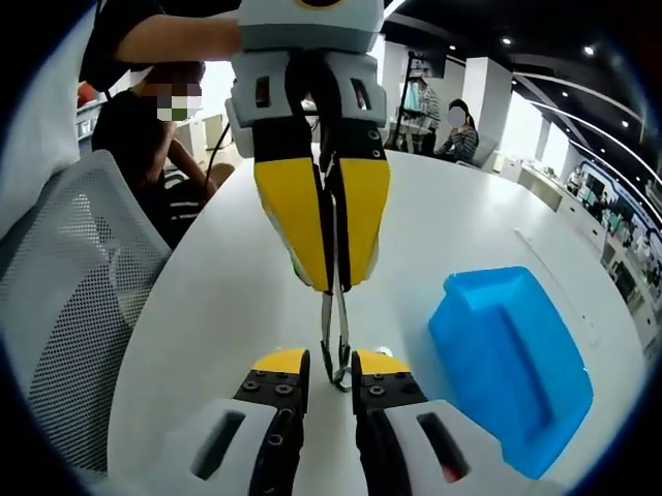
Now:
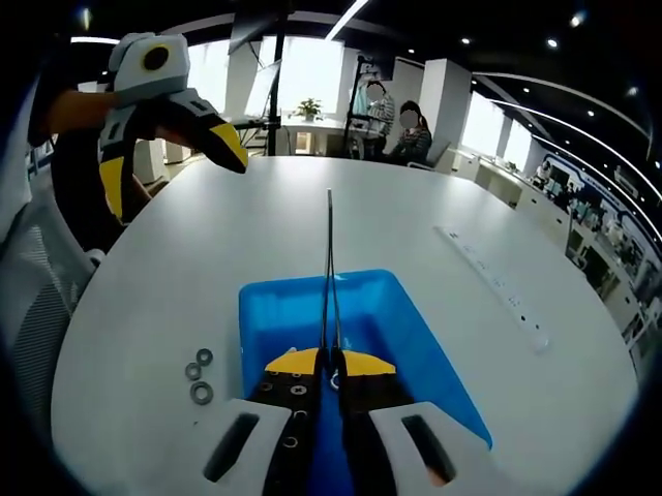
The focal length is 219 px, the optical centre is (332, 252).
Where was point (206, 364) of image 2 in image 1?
hidden
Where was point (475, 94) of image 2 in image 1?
[515, 94]
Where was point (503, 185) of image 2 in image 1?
[543, 190]
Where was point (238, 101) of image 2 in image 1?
hidden
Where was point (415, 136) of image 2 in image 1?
[462, 135]
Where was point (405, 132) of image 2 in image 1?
[454, 131]
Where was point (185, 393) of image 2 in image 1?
hidden
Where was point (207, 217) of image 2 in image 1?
hidden
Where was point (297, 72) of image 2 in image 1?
hidden
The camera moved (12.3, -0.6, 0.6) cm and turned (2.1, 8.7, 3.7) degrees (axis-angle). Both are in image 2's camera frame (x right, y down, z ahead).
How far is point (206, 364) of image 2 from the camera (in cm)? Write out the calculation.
In image 1: hidden, so can't triangulate
Depth ≈ 13.7 cm
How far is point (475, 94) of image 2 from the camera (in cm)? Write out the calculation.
In image 1: (515, 94)
Lens distortion: too large to triangulate
Depth ≈ 312.7 cm
